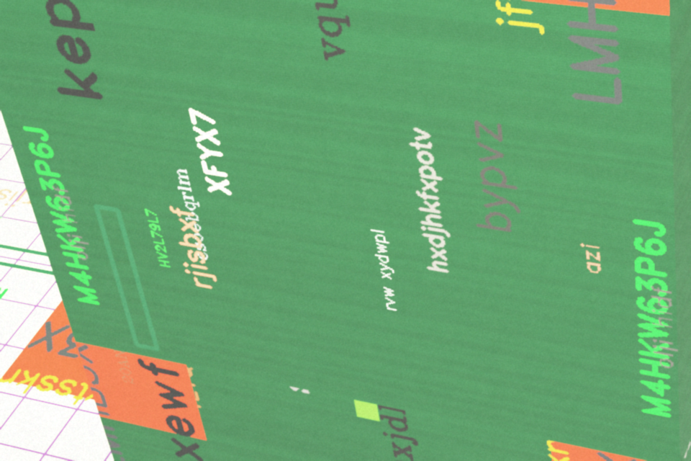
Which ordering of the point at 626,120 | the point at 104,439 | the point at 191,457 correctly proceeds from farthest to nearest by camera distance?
the point at 104,439 → the point at 191,457 → the point at 626,120

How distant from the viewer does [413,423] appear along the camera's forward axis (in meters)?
0.49

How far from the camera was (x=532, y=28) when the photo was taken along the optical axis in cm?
38.7

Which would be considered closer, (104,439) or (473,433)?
(473,433)

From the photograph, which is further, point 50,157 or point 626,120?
point 50,157

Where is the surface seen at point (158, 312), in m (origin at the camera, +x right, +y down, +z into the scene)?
(-0.056, 0.024, 0.508)

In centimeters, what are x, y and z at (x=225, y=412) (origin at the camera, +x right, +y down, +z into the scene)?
(-3.7, 5.6, 52.6)

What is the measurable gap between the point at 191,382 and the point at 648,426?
14.6 cm

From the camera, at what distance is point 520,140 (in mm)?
409

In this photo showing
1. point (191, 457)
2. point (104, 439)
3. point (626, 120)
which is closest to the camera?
point (626, 120)

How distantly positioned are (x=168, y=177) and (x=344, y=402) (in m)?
0.09

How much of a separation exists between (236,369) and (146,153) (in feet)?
0.26

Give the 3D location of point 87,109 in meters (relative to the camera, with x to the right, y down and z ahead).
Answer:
(-0.070, -0.033, 0.465)

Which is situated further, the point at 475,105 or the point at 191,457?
the point at 191,457

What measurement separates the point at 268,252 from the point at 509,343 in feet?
0.23

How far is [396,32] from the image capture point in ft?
1.32

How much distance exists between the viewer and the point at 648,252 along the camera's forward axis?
1.363ft

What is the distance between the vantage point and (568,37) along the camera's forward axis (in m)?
0.39

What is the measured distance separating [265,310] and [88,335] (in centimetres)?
7.1

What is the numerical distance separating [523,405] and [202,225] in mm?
102

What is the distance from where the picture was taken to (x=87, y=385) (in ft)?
2.18

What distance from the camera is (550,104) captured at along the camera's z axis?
399 mm

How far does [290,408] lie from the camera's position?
512mm
